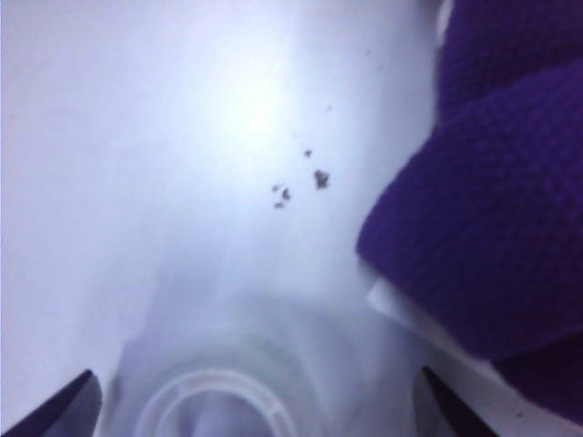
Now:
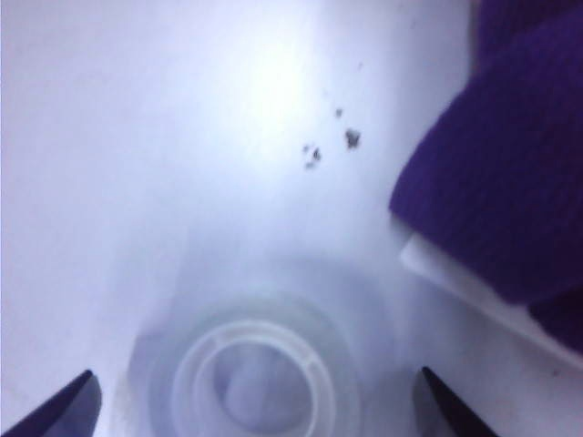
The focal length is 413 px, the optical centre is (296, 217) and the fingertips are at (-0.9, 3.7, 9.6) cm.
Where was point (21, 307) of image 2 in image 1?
out of view
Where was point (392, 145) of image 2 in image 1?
[358, 188]
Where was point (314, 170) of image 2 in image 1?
[283, 210]
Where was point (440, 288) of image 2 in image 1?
[406, 329]
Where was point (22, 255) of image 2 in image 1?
out of view
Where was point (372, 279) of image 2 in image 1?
[339, 320]
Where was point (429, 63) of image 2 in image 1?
[395, 109]
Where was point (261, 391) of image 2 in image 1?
[226, 433]
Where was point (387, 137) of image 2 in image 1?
[355, 179]
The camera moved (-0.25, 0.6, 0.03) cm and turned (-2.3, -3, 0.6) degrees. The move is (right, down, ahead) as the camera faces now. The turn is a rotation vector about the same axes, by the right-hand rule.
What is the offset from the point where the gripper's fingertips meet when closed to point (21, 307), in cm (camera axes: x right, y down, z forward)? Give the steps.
Match in image 1: out of view, so can't triangulate
Depth by eye ≈ 11.5 cm
Right of the camera = (x - centre x) × depth / focal length = (21 - 296) × 11.5 / 413 = -7.7 cm
Down from the camera = (y - centre y) × depth / focal length = (307 - 217) × 11.5 / 413 = 2.5 cm
Offset = (right, down, depth) - fingertips = (-7.7, 2.5, 11.5) - (-0.9, 3.7, 9.6) = (-6.8, -1.2, 1.9) cm
Is that point where the fingertips would close? no
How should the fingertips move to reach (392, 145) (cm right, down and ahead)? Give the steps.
Match in image 1: (358, 188)
Lens distortion: small
Without the rotation = (358, 188) rotated by (2.3, 3, -0.6) degrees = (380, 170)
Disparity in y = 170 - 145 = 25 px
Pixels from centre = 170 - 217 = -47 px
Depth = (focal length × move down - pixels from centre × move ahead) / disparity = (413 × 0.6 - (-47) × 0.03) / 25 = (247.8 - (-1.41)) / 25 = 249.21 / 25 = 10.0 cm
Right of the camera = (x - centre x) × depth / focal length = (392 - 296) × 10.0 / 413 = 2.3 cm
Down from the camera = (y - centre y) × depth / focal length = (145 - 217) × 10.0 / 413 = -1.7 cm
Offset = (right, down, depth) - fingertips = (2.3, -1.7, 10.0) - (-0.9, 3.7, 9.6) = (3.2, -5.4, 0.4) cm
Is that point where the fingertips would close? no
